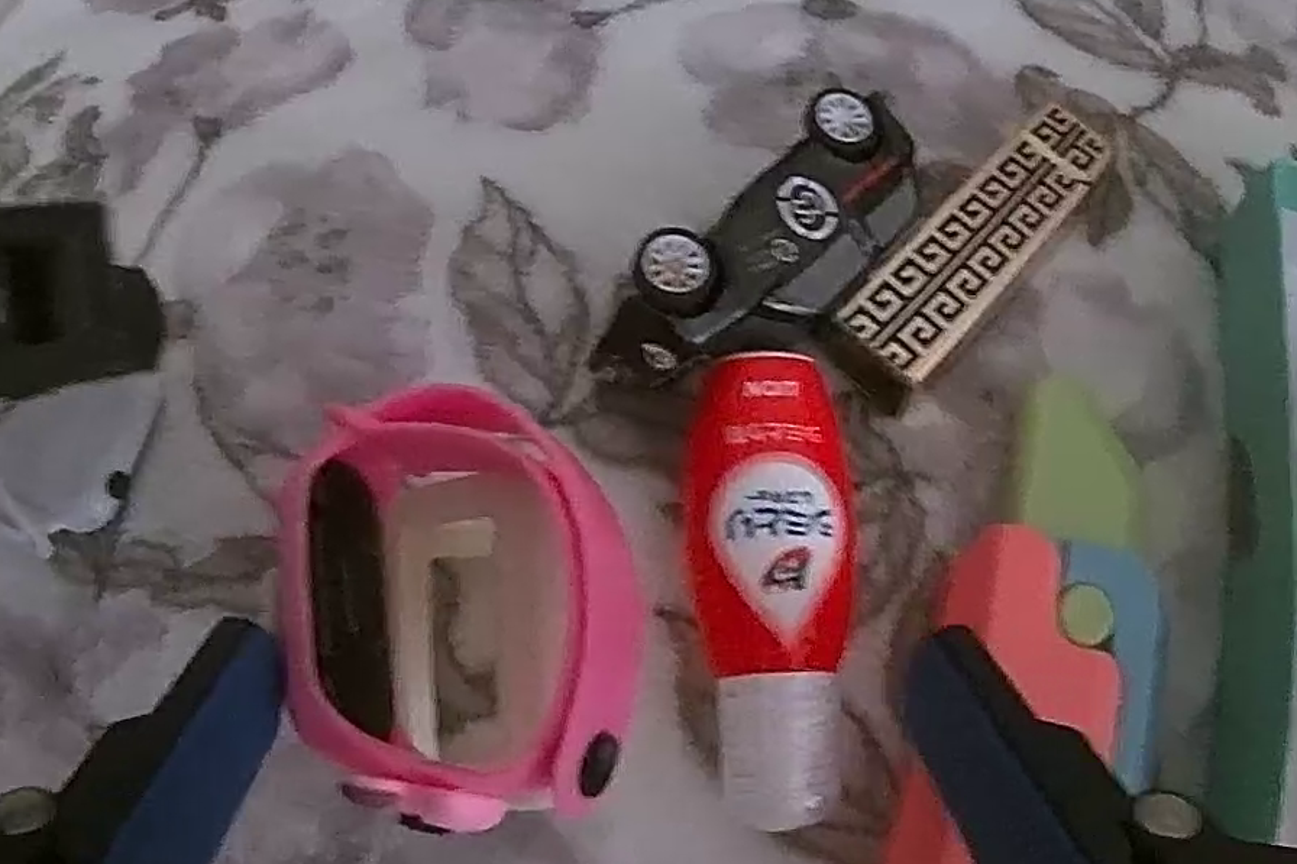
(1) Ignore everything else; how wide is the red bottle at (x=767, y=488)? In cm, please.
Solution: Roughly 2.5 cm
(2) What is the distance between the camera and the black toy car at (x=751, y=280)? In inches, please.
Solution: Roughly 5.6 in
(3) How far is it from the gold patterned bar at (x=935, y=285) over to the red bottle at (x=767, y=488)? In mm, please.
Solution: Roughly 52 mm
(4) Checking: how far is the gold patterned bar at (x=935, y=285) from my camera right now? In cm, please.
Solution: Roughly 15.2 cm
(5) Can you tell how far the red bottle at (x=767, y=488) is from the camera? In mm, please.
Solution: Roughly 135 mm
